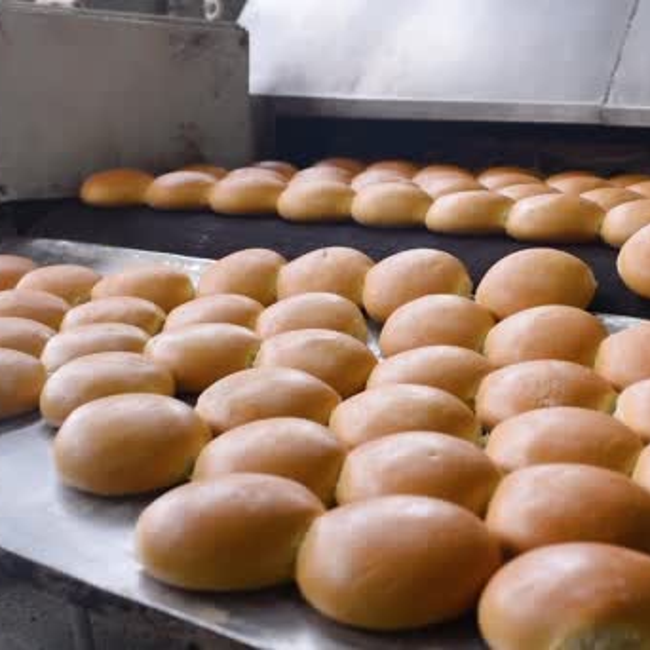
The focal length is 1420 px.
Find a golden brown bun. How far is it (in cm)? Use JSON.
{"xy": [396, 563], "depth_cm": 80.1}
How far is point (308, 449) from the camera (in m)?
0.938
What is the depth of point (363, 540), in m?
0.816
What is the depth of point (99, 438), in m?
0.976
